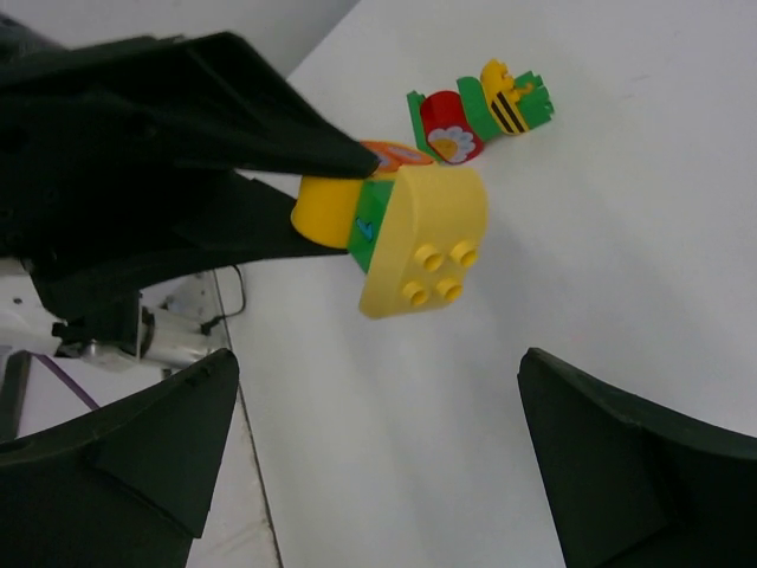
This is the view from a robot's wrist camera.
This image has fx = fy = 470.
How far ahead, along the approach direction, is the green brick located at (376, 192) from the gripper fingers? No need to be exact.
Roughly 6 centimeters.

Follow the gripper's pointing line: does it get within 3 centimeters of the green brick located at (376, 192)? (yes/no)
yes

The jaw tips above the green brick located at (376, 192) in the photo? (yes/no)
No.

